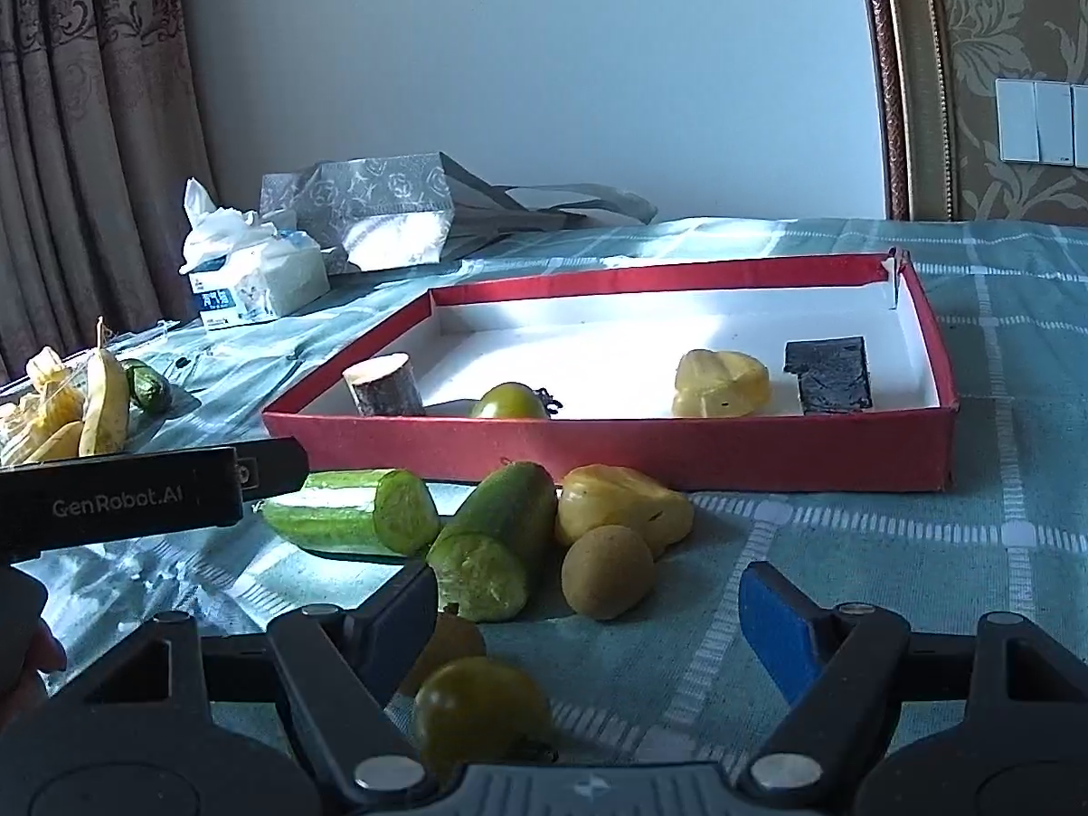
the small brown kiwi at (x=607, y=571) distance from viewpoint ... 20 centimeters
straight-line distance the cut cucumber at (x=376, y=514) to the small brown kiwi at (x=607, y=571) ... 9 centimeters
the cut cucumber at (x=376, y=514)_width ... 3 centimeters
